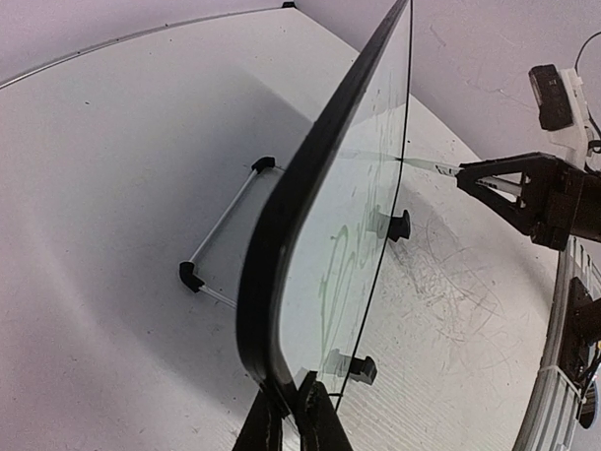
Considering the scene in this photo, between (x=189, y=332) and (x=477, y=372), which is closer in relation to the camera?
(x=189, y=332)

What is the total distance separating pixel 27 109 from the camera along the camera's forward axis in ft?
0.864

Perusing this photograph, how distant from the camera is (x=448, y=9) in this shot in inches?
17.74

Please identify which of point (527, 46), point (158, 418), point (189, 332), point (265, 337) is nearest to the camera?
point (265, 337)

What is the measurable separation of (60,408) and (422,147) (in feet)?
1.699

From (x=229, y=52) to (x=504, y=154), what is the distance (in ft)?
1.628

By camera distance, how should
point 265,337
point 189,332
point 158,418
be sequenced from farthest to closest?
point 189,332 > point 158,418 > point 265,337

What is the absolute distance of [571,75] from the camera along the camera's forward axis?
0.187 meters

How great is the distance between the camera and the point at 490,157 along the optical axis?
548 millimetres

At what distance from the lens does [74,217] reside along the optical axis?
23.6cm

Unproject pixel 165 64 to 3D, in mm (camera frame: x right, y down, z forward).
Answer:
(-171, -204, 368)

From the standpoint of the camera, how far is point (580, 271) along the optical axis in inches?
18.91

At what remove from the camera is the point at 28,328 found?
7.10 inches

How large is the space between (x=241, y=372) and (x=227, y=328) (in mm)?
36

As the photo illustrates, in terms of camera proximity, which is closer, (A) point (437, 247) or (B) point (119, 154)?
(B) point (119, 154)

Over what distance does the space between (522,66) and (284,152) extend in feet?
1.402

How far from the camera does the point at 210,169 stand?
0.310 metres

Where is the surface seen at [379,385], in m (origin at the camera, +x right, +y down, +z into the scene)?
(0.068, 0.137, 0.261)

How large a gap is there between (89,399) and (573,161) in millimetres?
405

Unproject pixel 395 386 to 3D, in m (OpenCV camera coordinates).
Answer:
(0.084, 0.142, 0.265)

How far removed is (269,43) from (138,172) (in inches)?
12.71

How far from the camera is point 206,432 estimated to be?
0.197m

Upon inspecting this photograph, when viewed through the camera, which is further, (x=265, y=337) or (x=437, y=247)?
(x=437, y=247)
